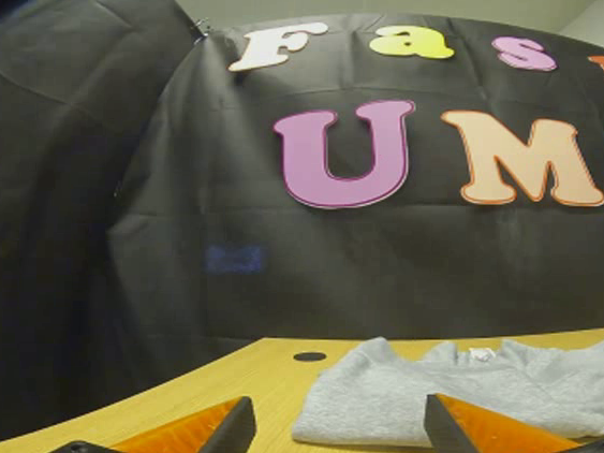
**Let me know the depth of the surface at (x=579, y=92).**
25.5 inches.

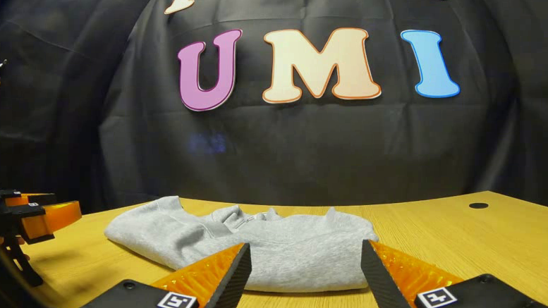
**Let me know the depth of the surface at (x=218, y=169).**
29.9 inches.

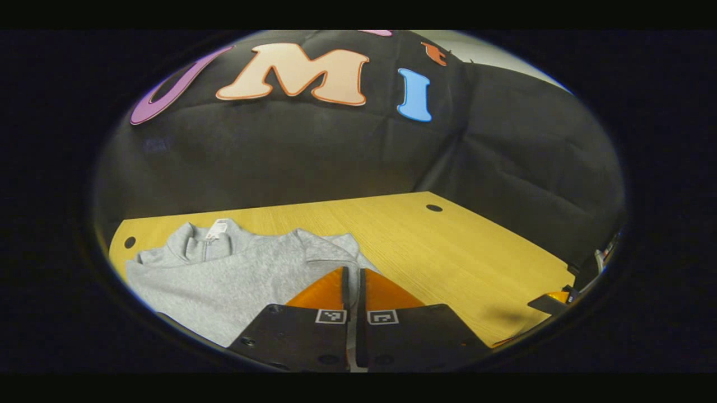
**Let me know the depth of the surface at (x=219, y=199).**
15.0 inches.

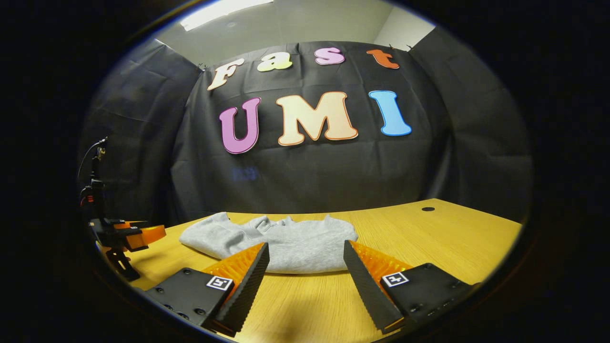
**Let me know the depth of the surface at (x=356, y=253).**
4.5 inches.

